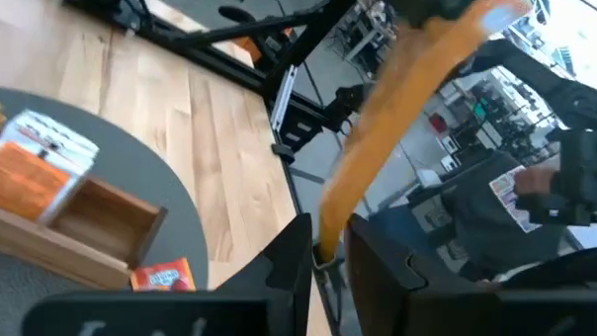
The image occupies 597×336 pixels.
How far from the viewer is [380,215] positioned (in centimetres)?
159.6

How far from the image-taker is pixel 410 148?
4384 millimetres

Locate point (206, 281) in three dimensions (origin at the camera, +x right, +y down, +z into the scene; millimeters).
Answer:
(-112, 137, 385)

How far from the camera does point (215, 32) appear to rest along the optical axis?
0.639m

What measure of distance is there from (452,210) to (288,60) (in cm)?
137.4

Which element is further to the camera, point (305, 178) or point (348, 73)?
point (348, 73)

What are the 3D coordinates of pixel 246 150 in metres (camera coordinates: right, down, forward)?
(-0.098, -0.032, 0.607)

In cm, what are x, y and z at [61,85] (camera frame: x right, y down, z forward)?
(-31.0, -10.8, 41.8)

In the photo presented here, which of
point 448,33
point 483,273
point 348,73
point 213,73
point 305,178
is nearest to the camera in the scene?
point 448,33

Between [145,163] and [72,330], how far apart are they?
437mm

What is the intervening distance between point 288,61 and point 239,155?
0.277 metres

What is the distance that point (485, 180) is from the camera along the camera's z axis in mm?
1606

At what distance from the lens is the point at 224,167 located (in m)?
0.536

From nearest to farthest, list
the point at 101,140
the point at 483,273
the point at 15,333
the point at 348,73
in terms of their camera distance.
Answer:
1. the point at 15,333
2. the point at 101,140
3. the point at 483,273
4. the point at 348,73

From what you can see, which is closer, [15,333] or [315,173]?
[15,333]

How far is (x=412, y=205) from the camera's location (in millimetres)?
1861

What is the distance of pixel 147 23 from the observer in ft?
1.956

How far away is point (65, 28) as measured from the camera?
1.588ft

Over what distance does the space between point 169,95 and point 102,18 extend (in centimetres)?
17.2

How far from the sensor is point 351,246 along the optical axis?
3.67 inches

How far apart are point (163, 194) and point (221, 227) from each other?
92 millimetres

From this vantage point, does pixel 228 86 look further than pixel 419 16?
Yes

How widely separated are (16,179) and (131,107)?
23.1cm
